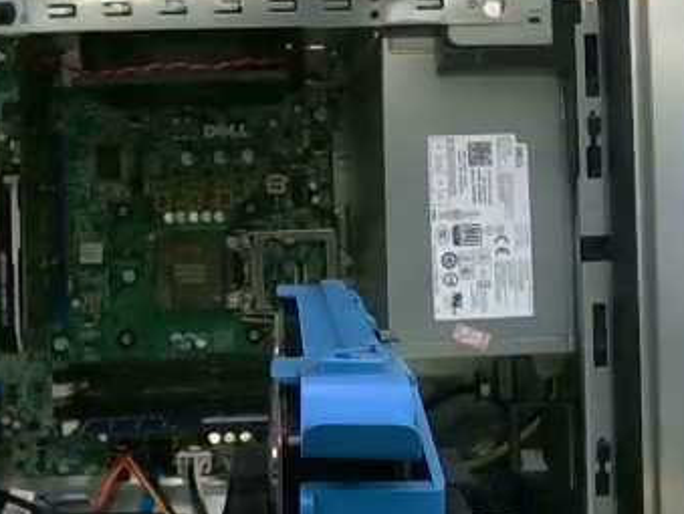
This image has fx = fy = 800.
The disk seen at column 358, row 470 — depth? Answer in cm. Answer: The disk seen at column 358, row 470 lies at roughly 13.1 centimetres from the camera.
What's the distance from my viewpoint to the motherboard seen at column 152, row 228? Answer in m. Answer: Measured from the camera, the motherboard seen at column 152, row 228 is 0.467 metres away.
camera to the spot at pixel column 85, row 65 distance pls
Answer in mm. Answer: Along the camera's viewing axis, the spot at pixel column 85, row 65 is 321 millimetres out.
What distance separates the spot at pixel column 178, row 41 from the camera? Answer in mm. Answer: In camera coordinates, the spot at pixel column 178, row 41 has a depth of 318 millimetres.
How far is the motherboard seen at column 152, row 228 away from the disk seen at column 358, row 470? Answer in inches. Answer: The vector from the motherboard seen at column 152, row 228 to the disk seen at column 358, row 470 has a length of 14.1 inches.
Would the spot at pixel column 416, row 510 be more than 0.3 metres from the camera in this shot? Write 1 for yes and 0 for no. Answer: 0
